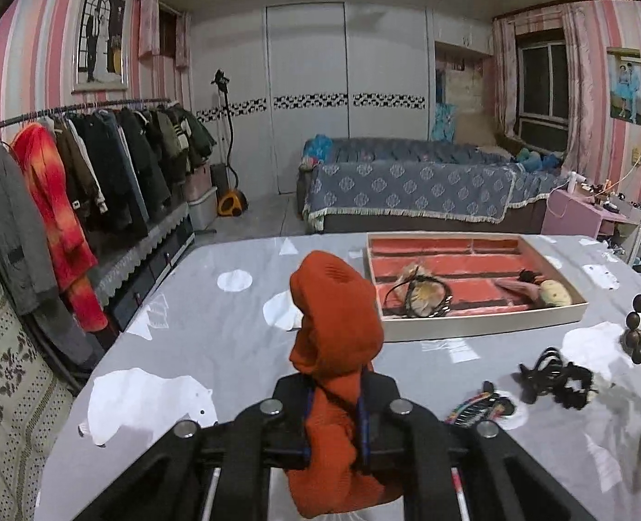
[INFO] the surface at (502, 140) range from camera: 9.2 ft
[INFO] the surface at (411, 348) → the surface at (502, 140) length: 12.2 ft
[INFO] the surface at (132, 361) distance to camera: 0.9 ft
